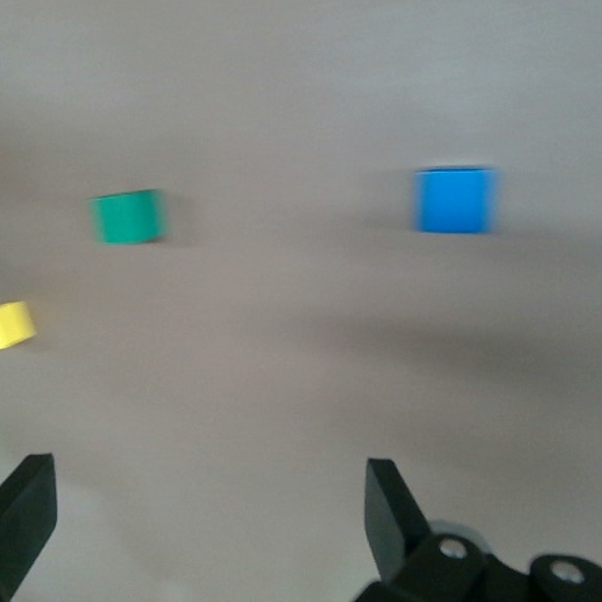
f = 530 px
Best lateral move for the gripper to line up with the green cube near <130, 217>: left.
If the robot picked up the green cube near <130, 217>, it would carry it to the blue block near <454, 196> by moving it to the right in the frame.
